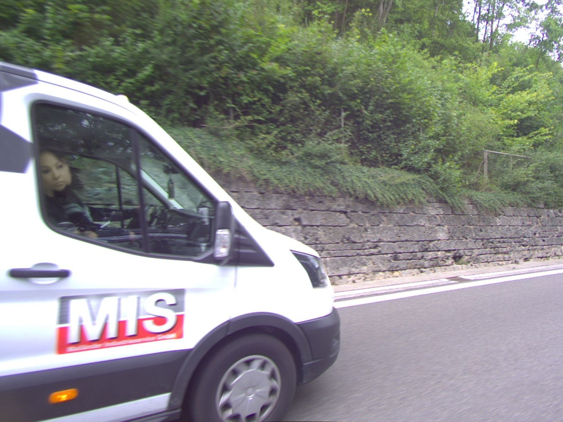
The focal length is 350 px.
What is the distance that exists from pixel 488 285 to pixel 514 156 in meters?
7.34

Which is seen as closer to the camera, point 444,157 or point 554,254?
point 444,157

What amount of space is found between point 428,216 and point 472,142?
13.3 feet

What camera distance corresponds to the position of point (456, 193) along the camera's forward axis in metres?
9.66

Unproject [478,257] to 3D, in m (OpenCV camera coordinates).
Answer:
(5.54, 1.27, 9.38)

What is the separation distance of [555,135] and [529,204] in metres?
6.06

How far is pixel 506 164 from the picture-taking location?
36.7ft

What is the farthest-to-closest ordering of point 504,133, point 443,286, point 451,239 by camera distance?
point 504,133, point 451,239, point 443,286

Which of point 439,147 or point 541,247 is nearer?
point 439,147

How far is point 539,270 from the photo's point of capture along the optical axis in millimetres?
8739

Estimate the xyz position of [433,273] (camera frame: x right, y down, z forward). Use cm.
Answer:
(370, 145, 818)

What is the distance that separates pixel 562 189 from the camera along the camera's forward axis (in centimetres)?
1276

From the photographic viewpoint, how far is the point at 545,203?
12176mm

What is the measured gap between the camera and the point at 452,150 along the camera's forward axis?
10.1 meters

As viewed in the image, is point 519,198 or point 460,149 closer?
point 460,149

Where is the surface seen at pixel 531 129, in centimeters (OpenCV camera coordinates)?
(928, -292, 1235)

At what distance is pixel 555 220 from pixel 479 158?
13.8ft

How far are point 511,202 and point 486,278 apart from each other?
4.68 meters

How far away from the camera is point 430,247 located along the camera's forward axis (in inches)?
338

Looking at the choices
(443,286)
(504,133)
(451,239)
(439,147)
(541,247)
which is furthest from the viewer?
(504,133)

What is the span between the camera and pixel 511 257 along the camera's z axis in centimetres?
1020

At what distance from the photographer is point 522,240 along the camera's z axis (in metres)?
10.8

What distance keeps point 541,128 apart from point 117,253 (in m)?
14.7
